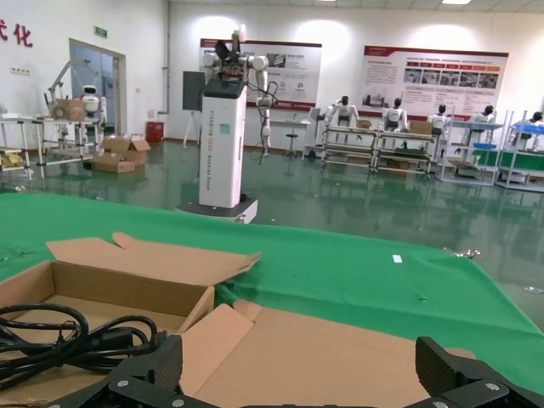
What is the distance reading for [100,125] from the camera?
16.152 feet

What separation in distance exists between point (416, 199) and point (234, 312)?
4363 millimetres

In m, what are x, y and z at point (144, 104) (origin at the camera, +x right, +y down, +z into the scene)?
(-2.580, -2.010, 6.591)

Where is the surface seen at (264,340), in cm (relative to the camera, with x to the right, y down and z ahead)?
(-1.1, 16.7, 41.2)

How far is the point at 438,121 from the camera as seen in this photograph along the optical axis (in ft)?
17.666

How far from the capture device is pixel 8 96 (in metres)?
4.375

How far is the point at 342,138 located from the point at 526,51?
337.4 cm

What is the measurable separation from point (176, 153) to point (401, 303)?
6.110 meters

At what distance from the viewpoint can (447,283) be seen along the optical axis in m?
0.603

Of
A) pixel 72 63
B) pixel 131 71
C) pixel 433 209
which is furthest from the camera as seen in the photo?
pixel 131 71

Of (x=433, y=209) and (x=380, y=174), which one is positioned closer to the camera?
(x=433, y=209)

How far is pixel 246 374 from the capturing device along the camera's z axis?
349 millimetres

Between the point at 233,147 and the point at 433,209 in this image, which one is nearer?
the point at 233,147

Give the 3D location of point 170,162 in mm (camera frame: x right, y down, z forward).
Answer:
(-1678, -702, 5403)

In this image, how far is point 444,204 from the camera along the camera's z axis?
4.215 meters

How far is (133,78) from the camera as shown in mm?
6253

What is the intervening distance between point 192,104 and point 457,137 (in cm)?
478.8

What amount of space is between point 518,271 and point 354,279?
2623 mm

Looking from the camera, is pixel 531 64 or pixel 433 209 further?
pixel 531 64

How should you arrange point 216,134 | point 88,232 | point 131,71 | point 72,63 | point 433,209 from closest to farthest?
point 88,232 < point 216,134 < point 433,209 < point 72,63 < point 131,71

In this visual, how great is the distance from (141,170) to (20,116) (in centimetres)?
153.7

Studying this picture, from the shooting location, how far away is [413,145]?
5.666 meters

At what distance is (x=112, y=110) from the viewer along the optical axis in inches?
240.50
